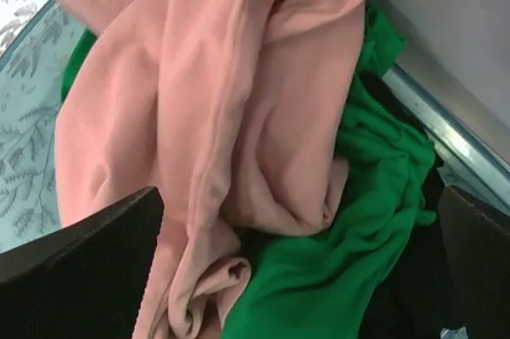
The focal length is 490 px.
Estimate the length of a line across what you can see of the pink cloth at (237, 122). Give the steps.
True size ≈ 12.9 cm
Edges: (57, 138), (340, 114)
Size in the image = √((340 - 57)² + (138 - 114)²) = 284 px
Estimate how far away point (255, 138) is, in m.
0.208
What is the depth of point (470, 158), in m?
0.272
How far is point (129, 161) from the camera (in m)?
0.209
